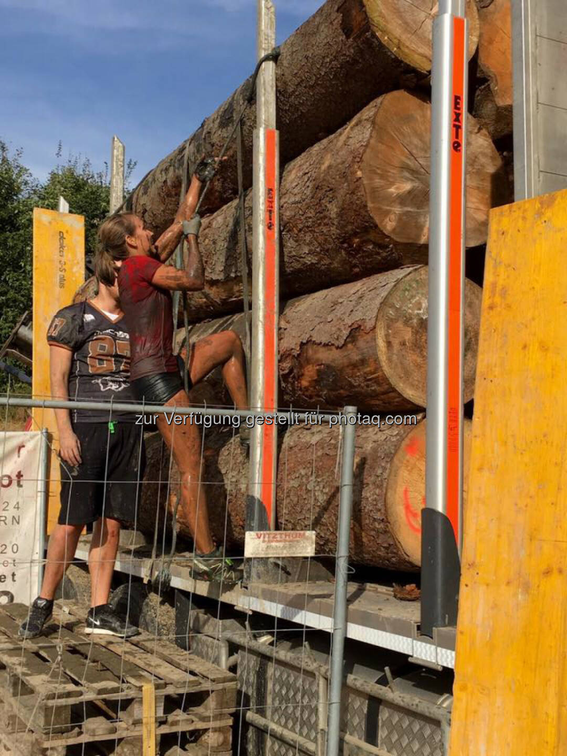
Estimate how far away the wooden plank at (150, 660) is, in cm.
409.4
